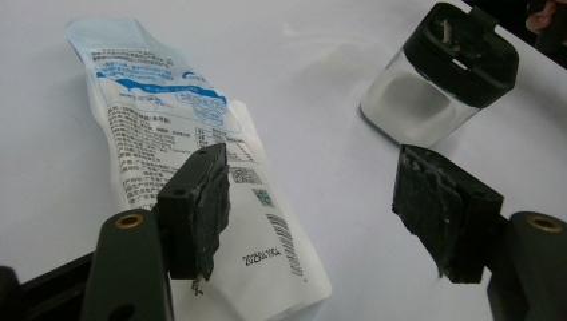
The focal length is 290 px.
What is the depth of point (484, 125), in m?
0.311
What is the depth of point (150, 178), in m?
0.125
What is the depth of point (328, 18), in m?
0.330
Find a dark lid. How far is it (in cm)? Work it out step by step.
Position in the image: (458, 52)
Edges: (423, 21), (512, 87)
Apparent span = √((512 - 423)² + (87 - 21)²) = 111 px
Actual span ≈ 7.4 cm
Depth = focal length × actual span / apparent span = 290 × 7.4 / 111 = 19.3 cm
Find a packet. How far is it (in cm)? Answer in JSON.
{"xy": [163, 117], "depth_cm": 16.0}
